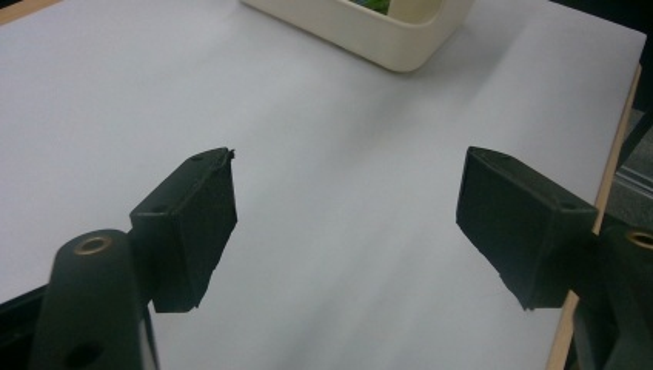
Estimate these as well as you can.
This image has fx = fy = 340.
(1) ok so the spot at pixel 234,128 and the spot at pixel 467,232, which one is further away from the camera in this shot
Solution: the spot at pixel 234,128
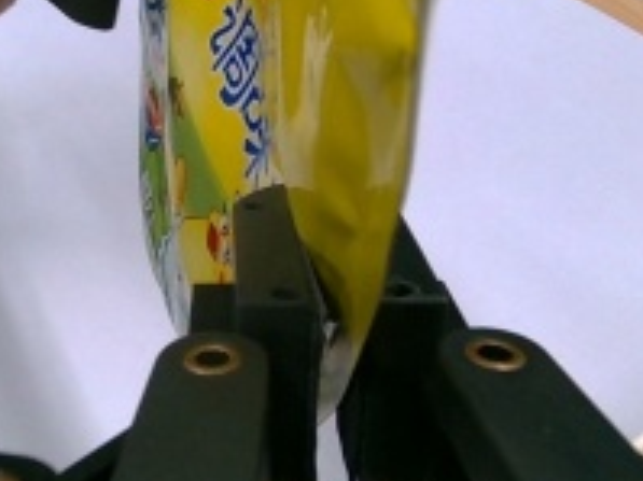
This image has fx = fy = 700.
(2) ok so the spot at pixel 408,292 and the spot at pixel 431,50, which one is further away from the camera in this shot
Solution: the spot at pixel 431,50
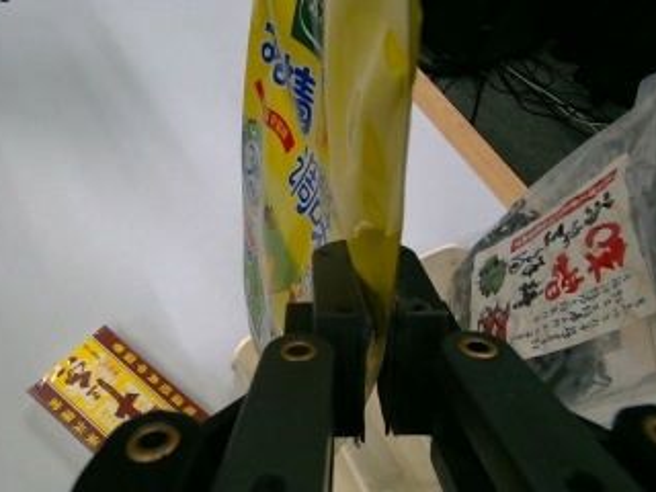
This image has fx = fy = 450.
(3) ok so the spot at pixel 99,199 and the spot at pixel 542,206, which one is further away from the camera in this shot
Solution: the spot at pixel 99,199
